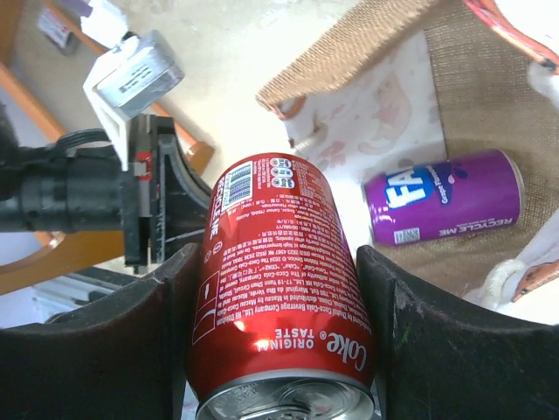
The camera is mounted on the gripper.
Pick the farther one: the spot at pixel [93, 385] or the spot at pixel [323, 382]. Answer in a sentence. -> Of the spot at pixel [93, 385] and the spot at pixel [323, 382], the more distant from the viewpoint is the spot at pixel [323, 382].
Tell me the distance from the viewpoint to the red can near [279, 290]. (in centimetres) Answer in a sentence. -> The camera is separated from the red can near [279, 290] by 9.8 centimetres.
Does the spot at pixel [173, 259] lie farther from the camera than the spot at pixel [278, 349]? Answer yes or no. -> Yes.
Distance of the spot at pixel [323, 382] relative to the red can near [279, 290] (centimetres)? Answer in a sentence. -> A straight line from the red can near [279, 290] to the spot at pixel [323, 382] would be 2.7 centimetres long.
Which is closer to where the photo was taken from, the spot at pixel [247, 71] or the spot at pixel [60, 361]? Answer in a sentence. -> The spot at pixel [247, 71] and the spot at pixel [60, 361] differ in depth, and the closer of them is the spot at pixel [60, 361].
